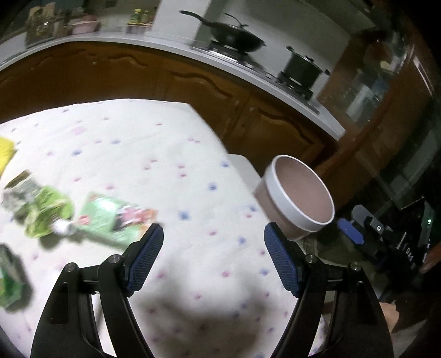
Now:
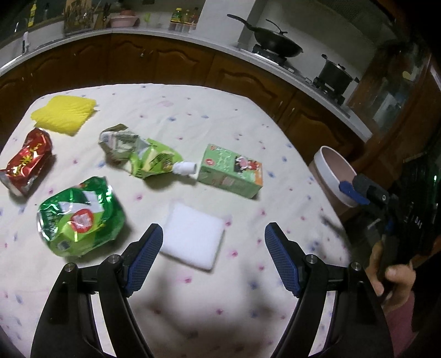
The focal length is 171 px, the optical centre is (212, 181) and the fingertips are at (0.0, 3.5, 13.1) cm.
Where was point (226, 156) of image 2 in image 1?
[107, 208]
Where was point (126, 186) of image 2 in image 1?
[26, 246]
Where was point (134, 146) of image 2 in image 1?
[27, 201]
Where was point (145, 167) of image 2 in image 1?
[30, 229]
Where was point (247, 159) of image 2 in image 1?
[136, 207]
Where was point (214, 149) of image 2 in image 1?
[94, 199]
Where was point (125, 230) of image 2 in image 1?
[27, 290]
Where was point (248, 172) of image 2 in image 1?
[132, 229]
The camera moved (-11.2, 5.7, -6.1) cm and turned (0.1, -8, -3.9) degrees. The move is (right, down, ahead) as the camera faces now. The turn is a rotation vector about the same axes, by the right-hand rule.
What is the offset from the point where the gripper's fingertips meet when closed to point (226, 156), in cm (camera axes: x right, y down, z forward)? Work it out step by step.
Match in image 1: (107, 208)
Lens distortion: too large to triangulate
Estimated depth ≈ 23.3 cm
Right of the camera = (x - centre x) * depth / focal length = (226 - 212) * 23.3 / 171 = 1.9 cm
Down from the camera = (y - centre y) * depth / focal length = (156 - 181) * 23.3 / 171 = -3.4 cm
From the fingertips = (right, down, depth) - fingertips = (1.9, -3.4, 23.3) - (0.0, 3.5, 13.1) = (1.9, -6.9, 10.2) cm
Between the fingers? no
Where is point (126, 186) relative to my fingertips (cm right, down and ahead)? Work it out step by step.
Match in image 1: (26, 246)
Lens distortion: too large to triangulate
Estimated depth ≈ 19.0 cm
Right of the camera ≈ -10.5 cm
Down from the camera ≈ 0.7 cm
From the fingertips = (right, down, depth) - fingertips = (-10.5, 0.7, 19.0) - (0.0, 3.5, 13.1) = (-10.5, -2.8, 5.9) cm
Between the fingers? no
